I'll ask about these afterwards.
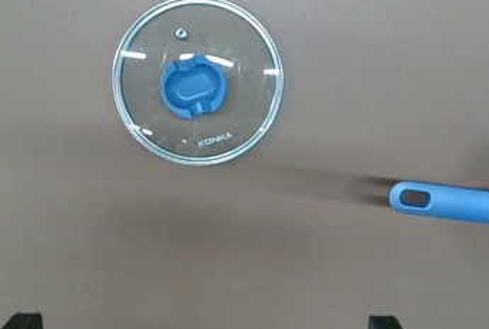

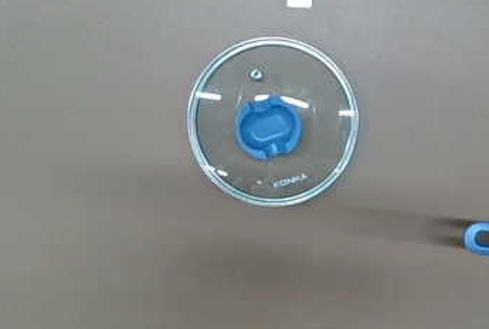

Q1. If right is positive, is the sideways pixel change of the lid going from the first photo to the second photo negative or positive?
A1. Positive

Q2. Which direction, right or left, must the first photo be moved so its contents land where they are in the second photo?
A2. Right

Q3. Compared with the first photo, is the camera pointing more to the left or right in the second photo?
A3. Left

